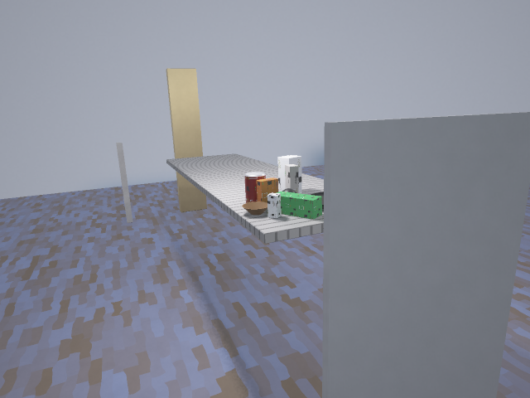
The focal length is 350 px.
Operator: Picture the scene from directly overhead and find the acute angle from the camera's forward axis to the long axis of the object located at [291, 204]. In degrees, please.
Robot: 53
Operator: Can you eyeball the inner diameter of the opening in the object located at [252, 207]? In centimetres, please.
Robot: 9
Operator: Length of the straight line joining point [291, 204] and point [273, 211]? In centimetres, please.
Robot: 6
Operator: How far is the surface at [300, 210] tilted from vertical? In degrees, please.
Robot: 0
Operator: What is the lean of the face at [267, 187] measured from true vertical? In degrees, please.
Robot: 0
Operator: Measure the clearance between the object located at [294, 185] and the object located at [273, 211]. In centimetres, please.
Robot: 19
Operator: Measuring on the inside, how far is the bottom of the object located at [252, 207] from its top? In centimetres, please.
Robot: 2
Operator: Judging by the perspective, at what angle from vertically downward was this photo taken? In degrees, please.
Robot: 76
